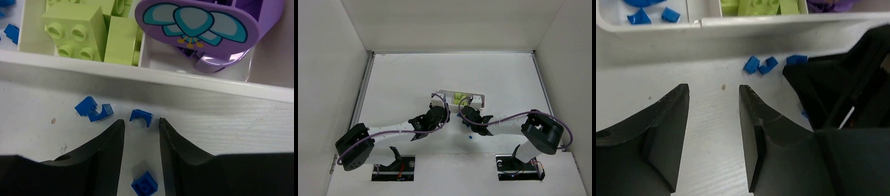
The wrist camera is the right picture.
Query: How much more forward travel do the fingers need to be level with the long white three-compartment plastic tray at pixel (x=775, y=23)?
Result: about 6.9 centimeters
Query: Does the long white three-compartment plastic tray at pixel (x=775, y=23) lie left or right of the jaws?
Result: right
